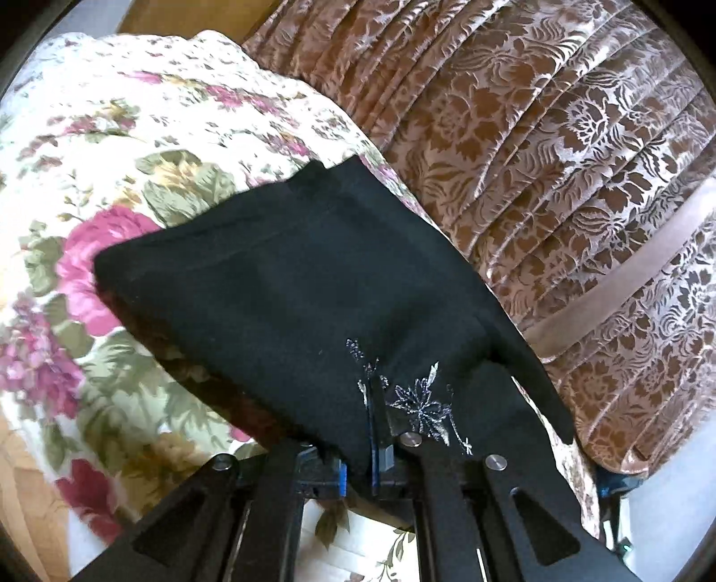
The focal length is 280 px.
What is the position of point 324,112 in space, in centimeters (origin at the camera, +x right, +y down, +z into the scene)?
(-6.0, -37.7, 41.9)

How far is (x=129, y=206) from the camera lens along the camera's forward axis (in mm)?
94

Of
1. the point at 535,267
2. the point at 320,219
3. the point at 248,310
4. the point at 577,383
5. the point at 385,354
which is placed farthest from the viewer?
the point at 577,383

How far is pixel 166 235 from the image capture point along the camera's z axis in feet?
0.33

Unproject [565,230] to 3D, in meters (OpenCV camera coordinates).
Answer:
(0.462, -0.178, 0.457)

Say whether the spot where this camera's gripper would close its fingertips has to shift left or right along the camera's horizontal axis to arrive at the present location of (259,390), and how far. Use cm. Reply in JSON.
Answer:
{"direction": "left", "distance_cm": 3.6}

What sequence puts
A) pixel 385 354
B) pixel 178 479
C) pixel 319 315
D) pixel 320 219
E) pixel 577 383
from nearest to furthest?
pixel 178 479 < pixel 319 315 < pixel 385 354 < pixel 320 219 < pixel 577 383

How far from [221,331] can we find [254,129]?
0.861 feet

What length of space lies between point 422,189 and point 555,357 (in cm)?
53.3

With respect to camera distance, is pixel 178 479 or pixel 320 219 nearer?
pixel 178 479

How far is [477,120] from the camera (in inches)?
15.24

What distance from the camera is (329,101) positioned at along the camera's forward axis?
1.450 ft

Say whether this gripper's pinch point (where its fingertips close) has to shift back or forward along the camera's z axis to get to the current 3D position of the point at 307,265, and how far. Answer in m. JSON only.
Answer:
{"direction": "forward", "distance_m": 0.036}

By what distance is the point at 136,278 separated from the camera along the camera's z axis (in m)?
0.08

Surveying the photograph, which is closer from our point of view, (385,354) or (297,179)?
(385,354)

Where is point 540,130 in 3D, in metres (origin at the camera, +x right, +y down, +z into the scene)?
(0.368, -0.360, 0.365)

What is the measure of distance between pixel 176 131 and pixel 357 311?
0.20m

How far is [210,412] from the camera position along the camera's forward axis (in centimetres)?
9.2

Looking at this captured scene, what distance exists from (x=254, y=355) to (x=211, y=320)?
0.071ft

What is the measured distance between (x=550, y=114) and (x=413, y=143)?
309 mm

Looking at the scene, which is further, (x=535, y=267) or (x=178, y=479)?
(x=535, y=267)

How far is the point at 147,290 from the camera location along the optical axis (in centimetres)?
8.0

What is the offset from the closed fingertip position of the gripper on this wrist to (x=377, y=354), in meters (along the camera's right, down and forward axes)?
(0.014, -0.008, 0.042)

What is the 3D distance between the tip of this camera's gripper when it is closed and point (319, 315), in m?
0.04

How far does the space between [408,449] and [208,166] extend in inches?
8.06

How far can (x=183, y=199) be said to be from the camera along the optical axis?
124 mm

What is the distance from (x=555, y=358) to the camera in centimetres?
63.0
